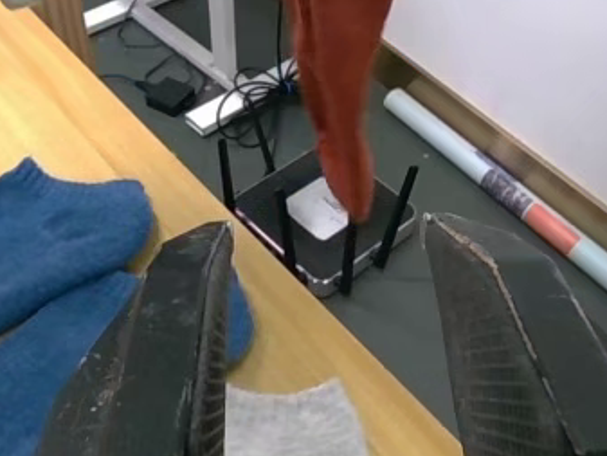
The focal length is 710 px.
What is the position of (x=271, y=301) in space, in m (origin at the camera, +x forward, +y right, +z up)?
(0.356, -0.016, -0.036)

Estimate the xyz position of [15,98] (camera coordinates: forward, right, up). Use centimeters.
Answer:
(45.7, -19.3, 8.6)

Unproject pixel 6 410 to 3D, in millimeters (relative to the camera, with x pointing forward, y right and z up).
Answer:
(303, -127, -78)

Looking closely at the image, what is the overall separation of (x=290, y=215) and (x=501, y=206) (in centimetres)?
36.8

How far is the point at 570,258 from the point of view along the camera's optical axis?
1127 mm

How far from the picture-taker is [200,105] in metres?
1.346

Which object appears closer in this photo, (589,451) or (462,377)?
(589,451)

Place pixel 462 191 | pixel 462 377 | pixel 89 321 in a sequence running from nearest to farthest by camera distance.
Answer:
pixel 462 377, pixel 89 321, pixel 462 191

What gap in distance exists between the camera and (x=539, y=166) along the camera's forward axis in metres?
1.171

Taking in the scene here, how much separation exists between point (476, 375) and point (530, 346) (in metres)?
0.016

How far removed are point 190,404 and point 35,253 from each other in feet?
1.020

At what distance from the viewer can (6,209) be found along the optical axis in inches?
14.42

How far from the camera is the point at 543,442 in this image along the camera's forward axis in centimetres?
6.6

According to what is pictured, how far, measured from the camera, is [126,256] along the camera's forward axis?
352 mm

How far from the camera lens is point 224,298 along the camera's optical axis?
8.6 cm

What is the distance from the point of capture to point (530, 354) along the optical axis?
0.225 feet

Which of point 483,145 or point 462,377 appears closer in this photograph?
point 462,377

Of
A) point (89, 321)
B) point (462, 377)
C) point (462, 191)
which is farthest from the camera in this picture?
point (462, 191)

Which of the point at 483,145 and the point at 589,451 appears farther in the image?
the point at 483,145

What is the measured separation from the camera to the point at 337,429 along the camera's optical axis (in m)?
0.309

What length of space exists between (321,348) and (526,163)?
3.091 feet

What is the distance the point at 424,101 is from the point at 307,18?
112.5 centimetres

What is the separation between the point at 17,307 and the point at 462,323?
0.937 feet
